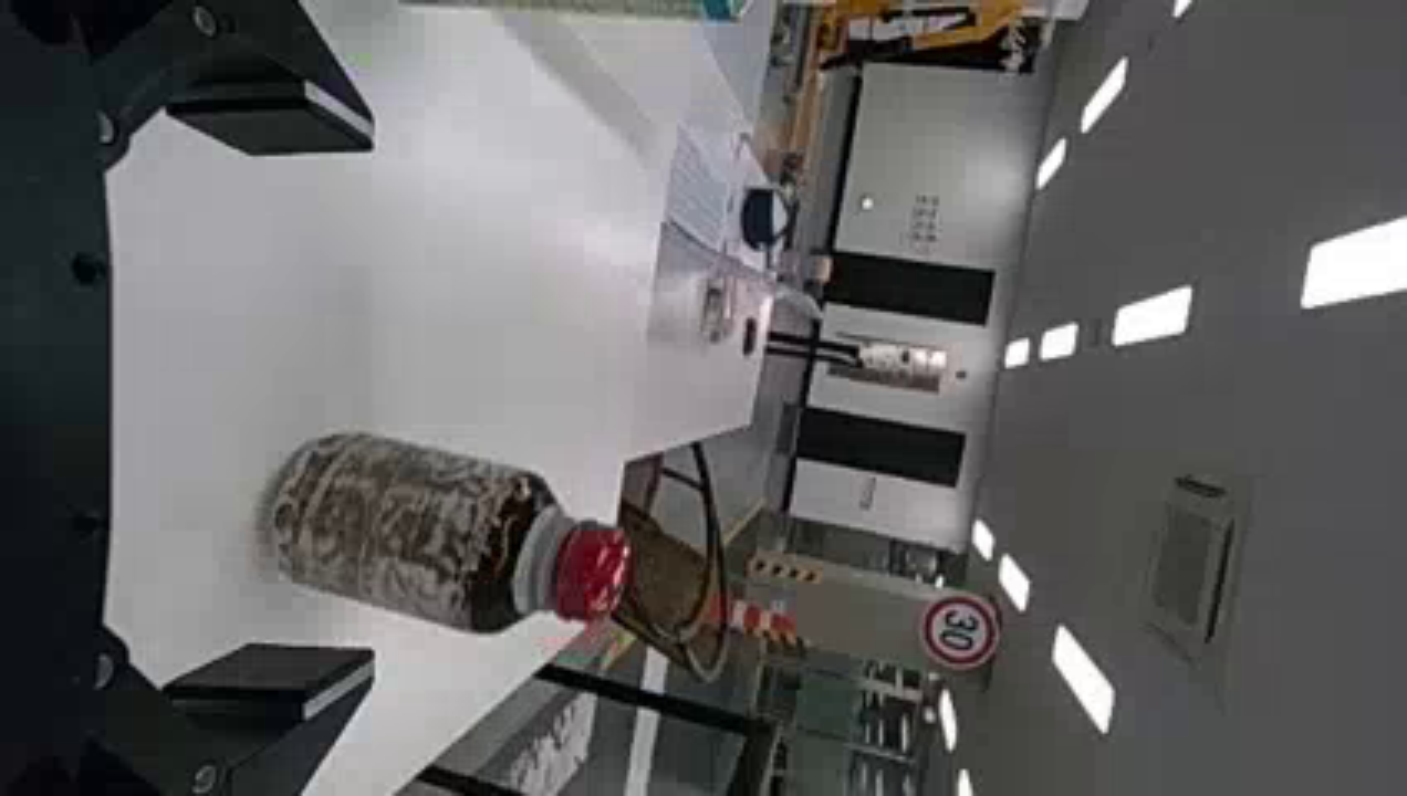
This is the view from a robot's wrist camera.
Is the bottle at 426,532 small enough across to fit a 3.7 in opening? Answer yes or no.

yes

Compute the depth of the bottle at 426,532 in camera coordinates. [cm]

roughly 25.6 cm

